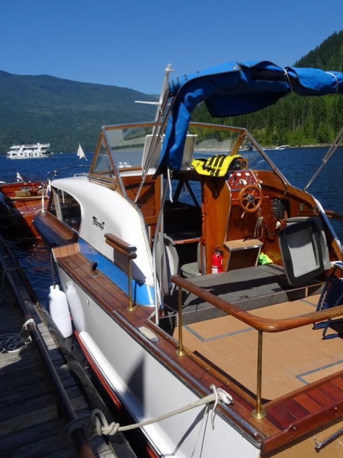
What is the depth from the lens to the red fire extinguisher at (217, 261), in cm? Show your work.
Opposite edges: (217, 246), (217, 273)
True span across the view ≈ 35.3 cm
Span in the image = 273 − 246 = 27 px
Focal length ≈ 420 px
Depth = focal length × true span / span in the image = 420 × 35.3 / 27 = 549.1 cm
